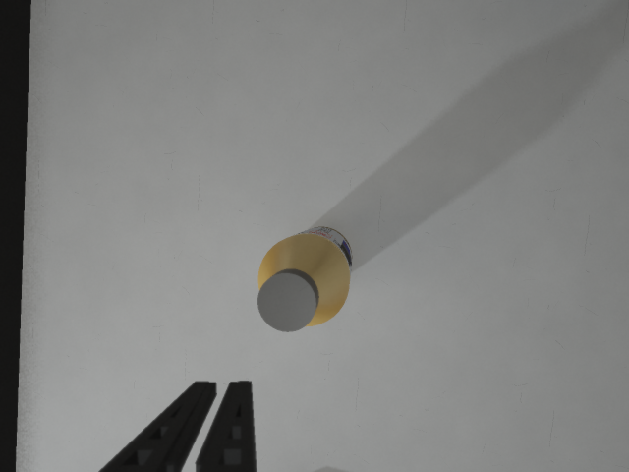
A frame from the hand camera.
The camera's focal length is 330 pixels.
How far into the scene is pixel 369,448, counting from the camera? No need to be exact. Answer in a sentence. It's roughly 0.34 m from the lens.
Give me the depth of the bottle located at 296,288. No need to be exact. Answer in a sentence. It's roughly 0.17 m from the lens.
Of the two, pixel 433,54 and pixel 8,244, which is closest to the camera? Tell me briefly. Pixel 433,54, by the look of it.
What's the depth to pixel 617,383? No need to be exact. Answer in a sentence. I'd estimate 0.31 m.
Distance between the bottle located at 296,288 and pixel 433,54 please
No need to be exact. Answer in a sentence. That's roughly 0.27 m.
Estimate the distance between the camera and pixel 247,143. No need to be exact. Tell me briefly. Somewhere near 0.34 m.
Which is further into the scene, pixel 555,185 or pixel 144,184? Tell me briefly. pixel 144,184
